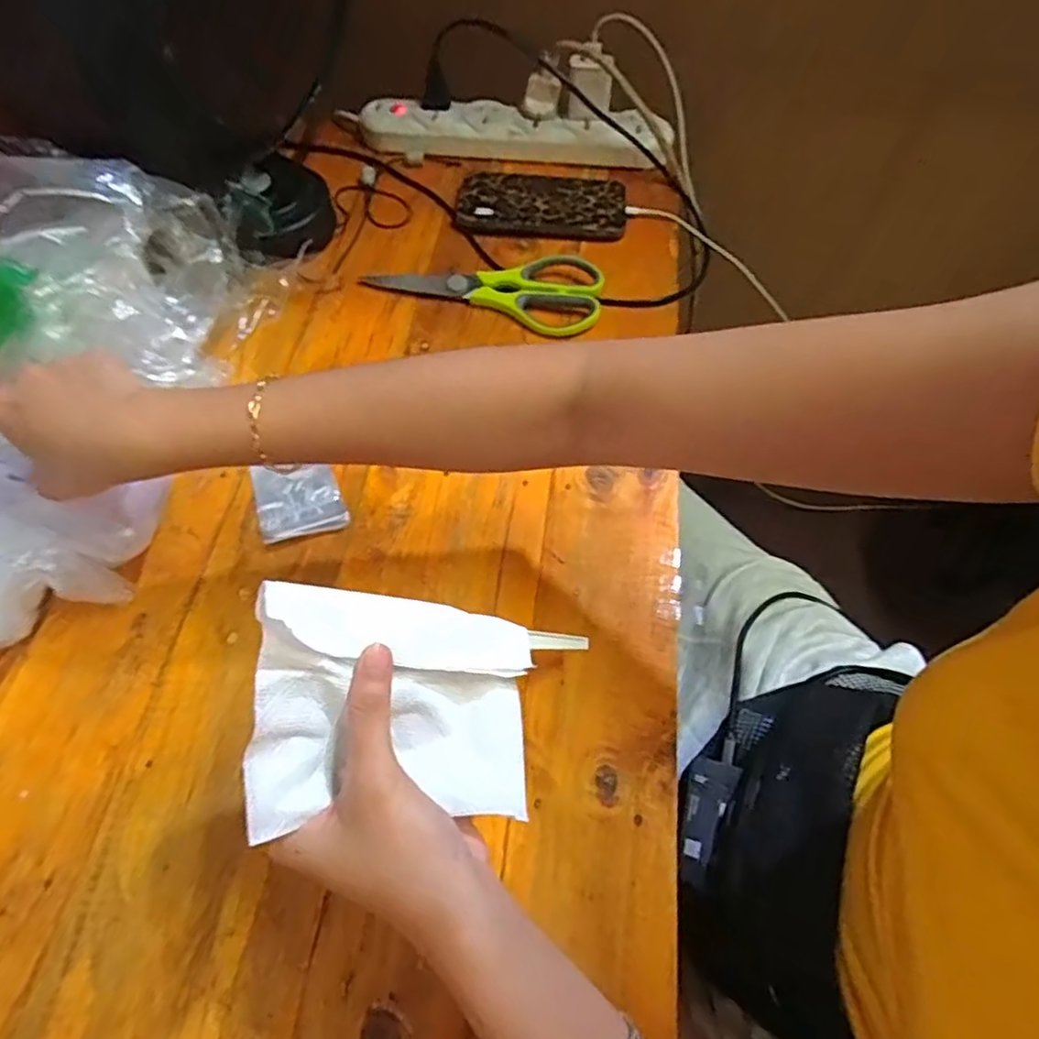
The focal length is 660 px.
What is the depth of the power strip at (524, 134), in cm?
63.8
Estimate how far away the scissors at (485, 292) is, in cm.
55.1
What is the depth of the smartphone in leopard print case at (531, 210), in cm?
60.3
